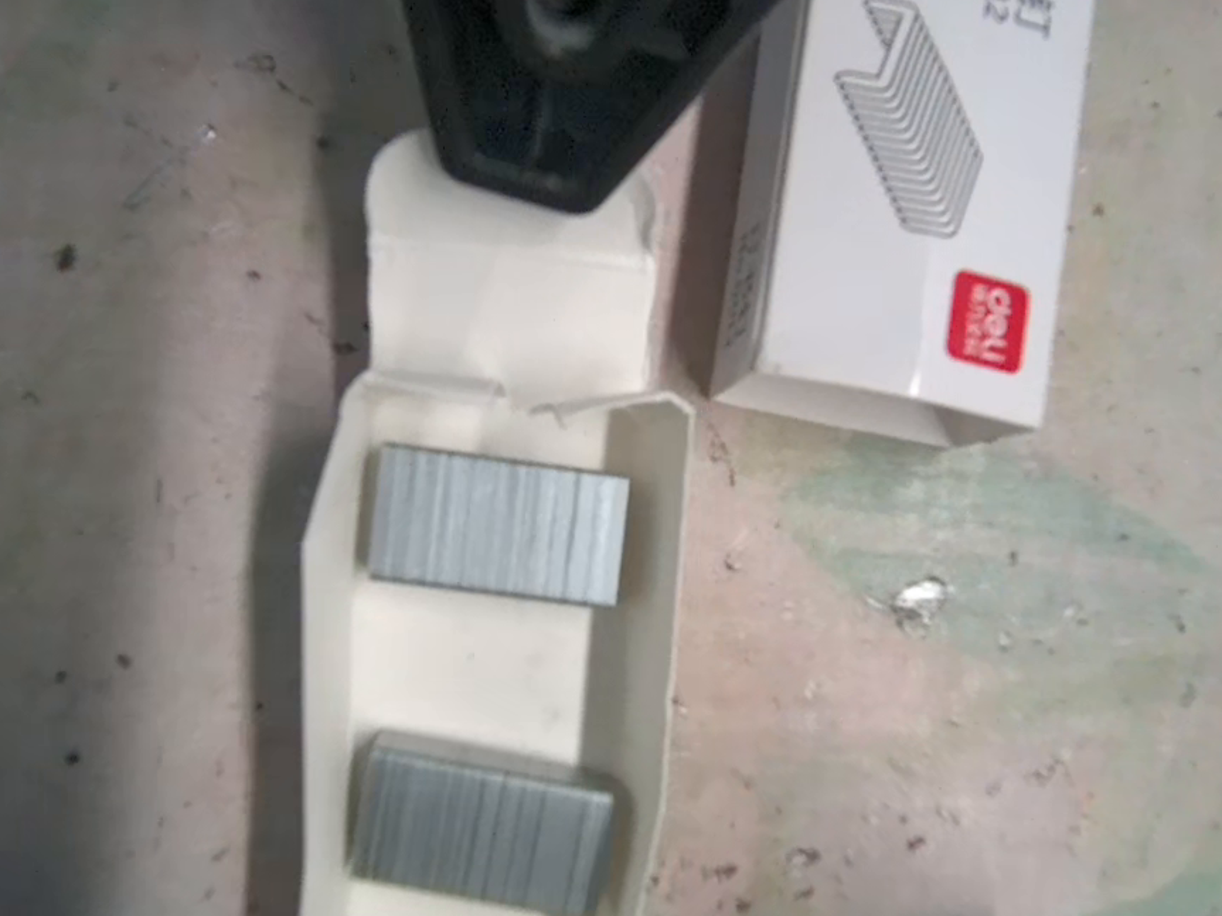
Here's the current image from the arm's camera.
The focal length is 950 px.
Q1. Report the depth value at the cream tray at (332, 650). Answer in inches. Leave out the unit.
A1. 3.7

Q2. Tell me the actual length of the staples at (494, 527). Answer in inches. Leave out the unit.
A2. 1.0

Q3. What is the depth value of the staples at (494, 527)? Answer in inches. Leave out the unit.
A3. 3.7

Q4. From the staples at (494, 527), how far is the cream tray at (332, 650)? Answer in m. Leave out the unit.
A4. 0.019

